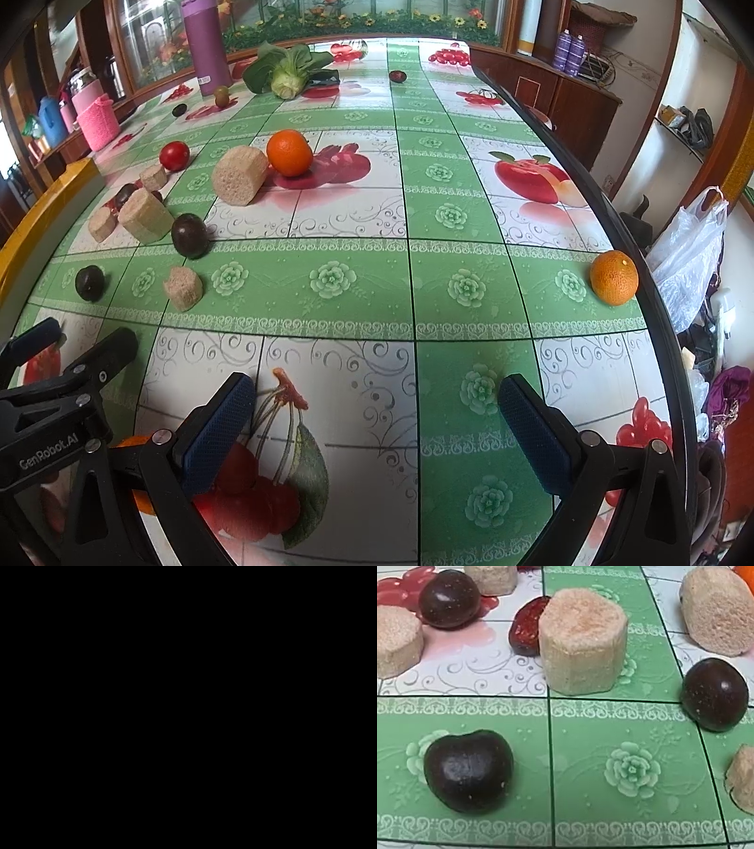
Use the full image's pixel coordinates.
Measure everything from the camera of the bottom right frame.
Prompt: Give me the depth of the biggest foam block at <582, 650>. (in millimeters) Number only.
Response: 132

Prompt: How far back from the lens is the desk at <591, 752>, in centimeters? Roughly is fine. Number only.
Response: 14

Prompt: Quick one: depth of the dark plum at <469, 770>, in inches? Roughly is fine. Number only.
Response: 4

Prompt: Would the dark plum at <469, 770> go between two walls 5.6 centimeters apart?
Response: Yes.

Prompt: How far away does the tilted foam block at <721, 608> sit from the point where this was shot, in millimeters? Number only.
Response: 156

